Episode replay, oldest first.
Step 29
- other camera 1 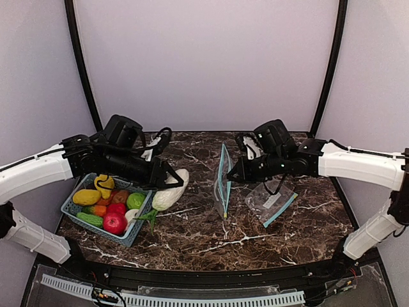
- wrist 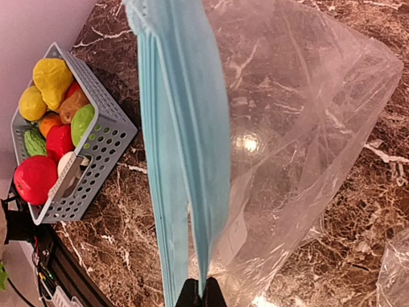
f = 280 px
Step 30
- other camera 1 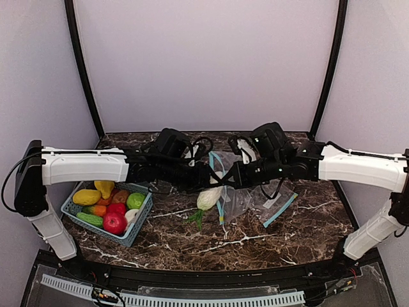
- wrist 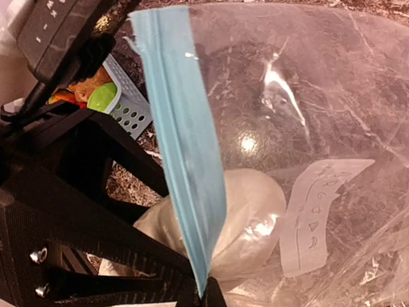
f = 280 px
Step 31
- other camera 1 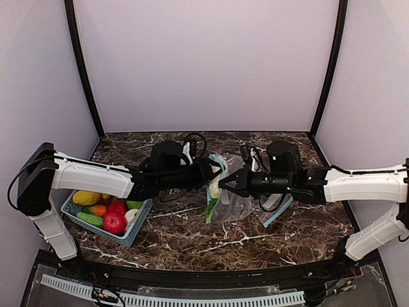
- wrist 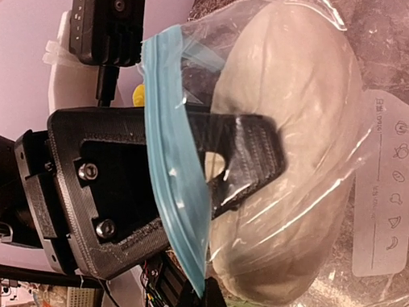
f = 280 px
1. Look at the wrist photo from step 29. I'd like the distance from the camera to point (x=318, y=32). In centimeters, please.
roughly 26.9 cm
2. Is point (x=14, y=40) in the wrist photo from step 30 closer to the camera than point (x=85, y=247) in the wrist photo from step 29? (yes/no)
yes
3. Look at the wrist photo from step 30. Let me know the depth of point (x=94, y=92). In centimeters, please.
roughly 34.8 cm
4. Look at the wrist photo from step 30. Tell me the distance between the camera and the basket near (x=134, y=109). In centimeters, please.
roughly 33.8 cm
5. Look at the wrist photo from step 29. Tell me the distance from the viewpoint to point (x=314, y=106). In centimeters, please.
roughly 25.4 cm
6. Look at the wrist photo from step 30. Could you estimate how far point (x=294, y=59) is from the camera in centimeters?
roughly 29.1 cm
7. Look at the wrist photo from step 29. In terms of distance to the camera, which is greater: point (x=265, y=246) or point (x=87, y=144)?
point (x=87, y=144)
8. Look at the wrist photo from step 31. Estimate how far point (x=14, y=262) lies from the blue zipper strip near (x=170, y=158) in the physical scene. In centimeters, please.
roughly 81.4 cm
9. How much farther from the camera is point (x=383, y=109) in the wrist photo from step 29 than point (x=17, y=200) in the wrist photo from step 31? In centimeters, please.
7.3 cm
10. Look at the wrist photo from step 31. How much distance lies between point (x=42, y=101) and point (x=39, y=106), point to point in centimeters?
roughly 1.6 cm
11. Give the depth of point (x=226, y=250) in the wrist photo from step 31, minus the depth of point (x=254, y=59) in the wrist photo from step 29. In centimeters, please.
-20.8 cm
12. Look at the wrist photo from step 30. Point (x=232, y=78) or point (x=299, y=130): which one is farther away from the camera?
point (x=232, y=78)
